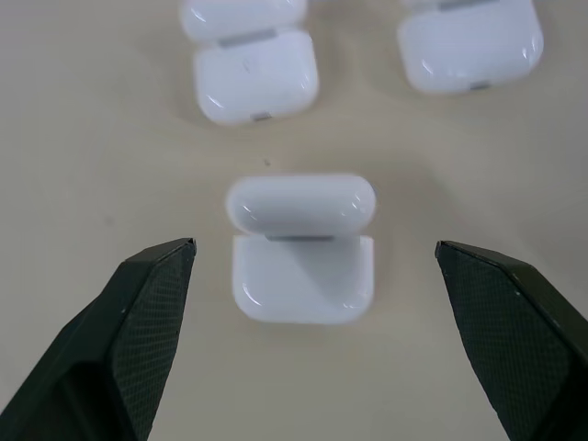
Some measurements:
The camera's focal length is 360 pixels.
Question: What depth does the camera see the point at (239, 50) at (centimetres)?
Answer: 14.2cm

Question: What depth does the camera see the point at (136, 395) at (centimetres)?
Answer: 6.3cm

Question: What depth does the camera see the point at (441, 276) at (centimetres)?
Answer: 11.4cm

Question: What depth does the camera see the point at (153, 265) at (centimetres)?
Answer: 7.4cm

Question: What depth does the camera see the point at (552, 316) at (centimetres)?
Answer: 6.2cm

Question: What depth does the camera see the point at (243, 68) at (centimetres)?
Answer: 14.1cm

